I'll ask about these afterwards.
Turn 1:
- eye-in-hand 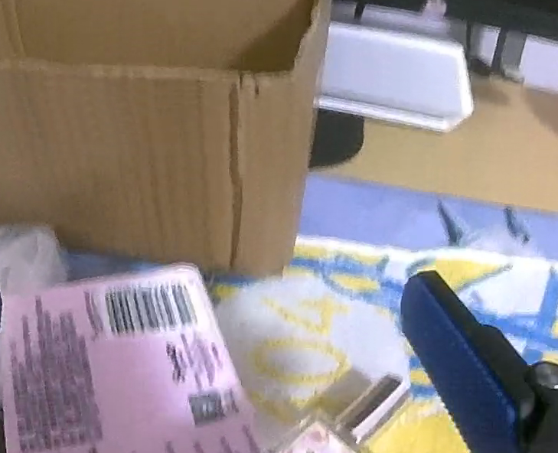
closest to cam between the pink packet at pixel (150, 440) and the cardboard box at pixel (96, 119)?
pink packet
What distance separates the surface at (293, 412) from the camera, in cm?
18.2
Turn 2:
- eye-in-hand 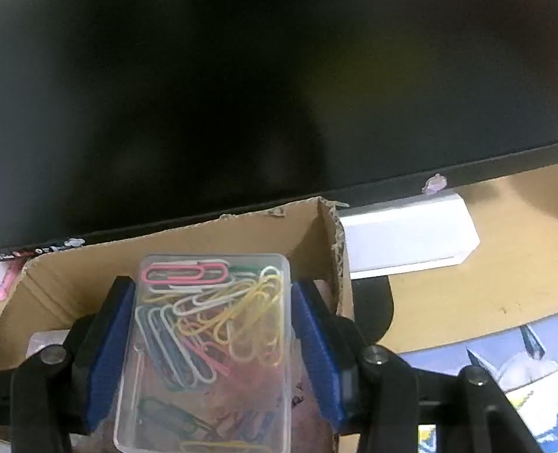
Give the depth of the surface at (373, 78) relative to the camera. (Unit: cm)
16.1
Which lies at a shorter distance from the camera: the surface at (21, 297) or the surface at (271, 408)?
surface at (271, 408)
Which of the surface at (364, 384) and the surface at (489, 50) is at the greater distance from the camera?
surface at (489, 50)
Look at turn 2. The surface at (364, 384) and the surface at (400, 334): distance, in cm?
18.7
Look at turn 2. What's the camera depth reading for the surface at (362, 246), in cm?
26.2
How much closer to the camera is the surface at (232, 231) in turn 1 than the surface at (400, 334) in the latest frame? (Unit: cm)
5.8
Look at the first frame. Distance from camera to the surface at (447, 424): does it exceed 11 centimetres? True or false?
true
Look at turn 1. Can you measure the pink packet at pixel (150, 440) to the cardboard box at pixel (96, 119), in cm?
10.8
